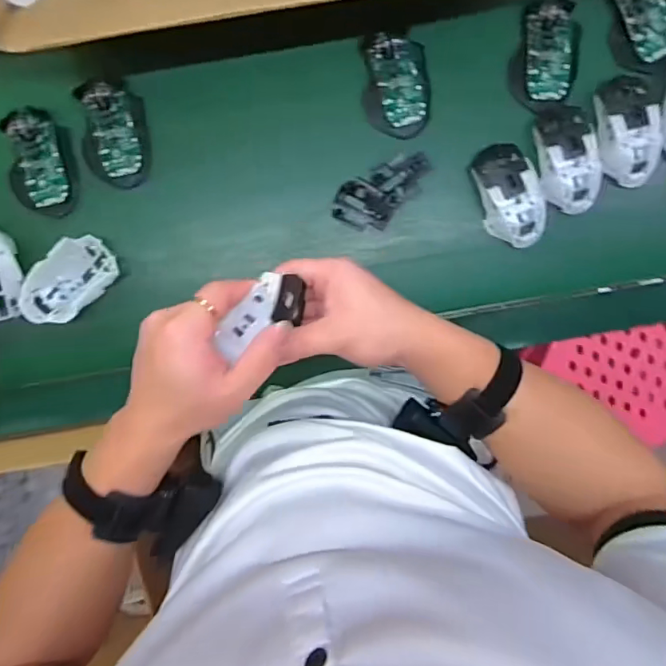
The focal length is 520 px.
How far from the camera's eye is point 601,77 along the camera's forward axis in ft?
1.93

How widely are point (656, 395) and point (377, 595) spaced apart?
0.84m

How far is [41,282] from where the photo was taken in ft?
1.90

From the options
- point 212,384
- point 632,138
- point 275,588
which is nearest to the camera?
point 275,588

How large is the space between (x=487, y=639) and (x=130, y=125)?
1.918ft

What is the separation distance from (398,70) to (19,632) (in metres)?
0.60

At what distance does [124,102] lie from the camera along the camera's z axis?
1.886ft

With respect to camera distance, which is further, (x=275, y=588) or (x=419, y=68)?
(x=419, y=68)

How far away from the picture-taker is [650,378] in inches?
35.48

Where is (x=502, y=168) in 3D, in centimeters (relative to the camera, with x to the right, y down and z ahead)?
(18.6, -18.1, 56.8)

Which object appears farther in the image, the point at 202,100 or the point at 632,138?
the point at 202,100

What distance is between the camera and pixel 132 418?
0.36 metres

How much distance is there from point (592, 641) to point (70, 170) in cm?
62.9

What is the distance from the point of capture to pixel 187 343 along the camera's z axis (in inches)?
13.17

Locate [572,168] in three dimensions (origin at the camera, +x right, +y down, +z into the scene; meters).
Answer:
(0.259, -0.178, 0.561)

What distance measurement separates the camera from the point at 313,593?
0.28 m

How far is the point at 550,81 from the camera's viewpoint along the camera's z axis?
57.0 cm

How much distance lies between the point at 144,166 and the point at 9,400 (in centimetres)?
35.5

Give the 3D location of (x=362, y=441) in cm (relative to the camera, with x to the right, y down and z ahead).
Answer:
(2.2, 8.1, 38.9)

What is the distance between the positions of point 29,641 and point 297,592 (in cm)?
19.2

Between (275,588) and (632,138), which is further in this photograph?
(632,138)

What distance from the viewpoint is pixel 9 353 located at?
644 millimetres

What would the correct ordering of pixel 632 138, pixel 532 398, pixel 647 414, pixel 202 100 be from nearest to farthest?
pixel 532 398, pixel 632 138, pixel 202 100, pixel 647 414
